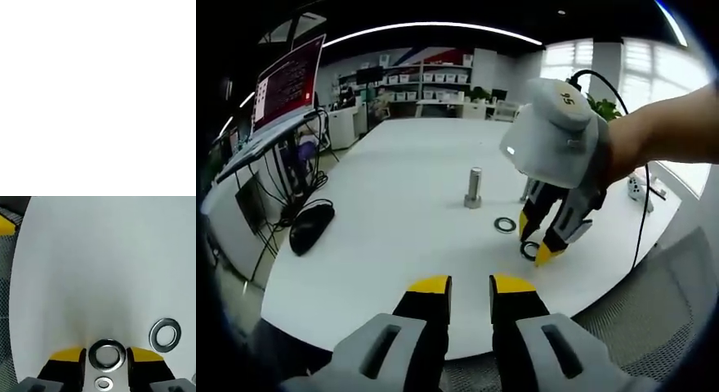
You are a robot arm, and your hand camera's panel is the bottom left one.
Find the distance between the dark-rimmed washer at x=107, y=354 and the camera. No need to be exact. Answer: approximately 13 cm
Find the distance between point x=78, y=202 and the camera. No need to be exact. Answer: approximately 14 cm
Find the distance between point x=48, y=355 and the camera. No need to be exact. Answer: approximately 13 cm
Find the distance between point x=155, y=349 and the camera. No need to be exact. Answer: approximately 12 cm
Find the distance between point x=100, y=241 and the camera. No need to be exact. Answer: approximately 13 cm
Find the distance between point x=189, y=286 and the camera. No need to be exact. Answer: approximately 12 cm
